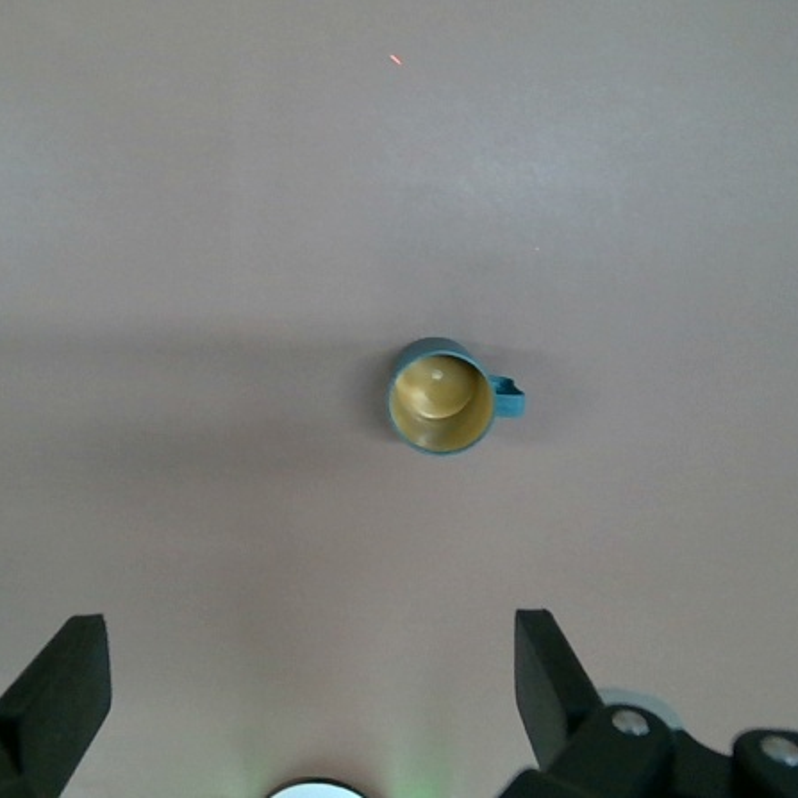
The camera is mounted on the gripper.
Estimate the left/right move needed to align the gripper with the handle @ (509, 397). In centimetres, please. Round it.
About 13 centimetres right, I think.

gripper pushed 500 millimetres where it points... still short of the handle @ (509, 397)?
no

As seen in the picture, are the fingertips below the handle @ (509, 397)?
Yes.

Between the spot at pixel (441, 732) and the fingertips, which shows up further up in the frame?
In the frame, the fingertips appear further up.

